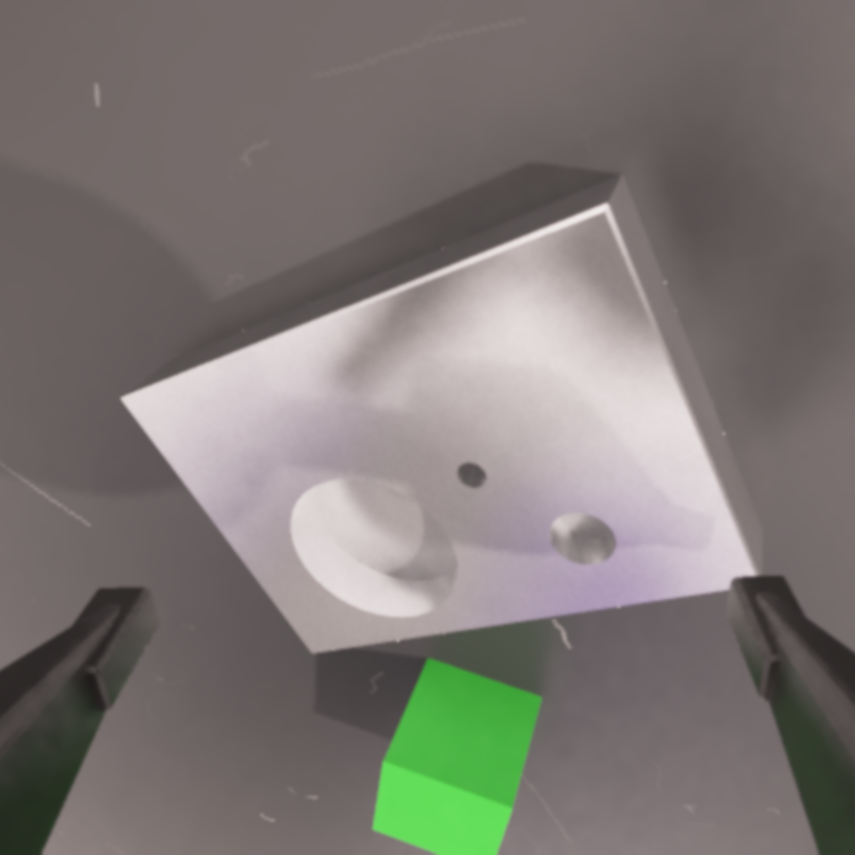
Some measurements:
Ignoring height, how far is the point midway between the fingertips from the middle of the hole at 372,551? around 2.8 cm
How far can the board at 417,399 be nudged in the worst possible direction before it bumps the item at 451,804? around 2.0 cm
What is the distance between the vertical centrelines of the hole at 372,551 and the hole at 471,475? around 3.0 cm
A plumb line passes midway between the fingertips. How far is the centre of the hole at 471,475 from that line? around 0.5 cm
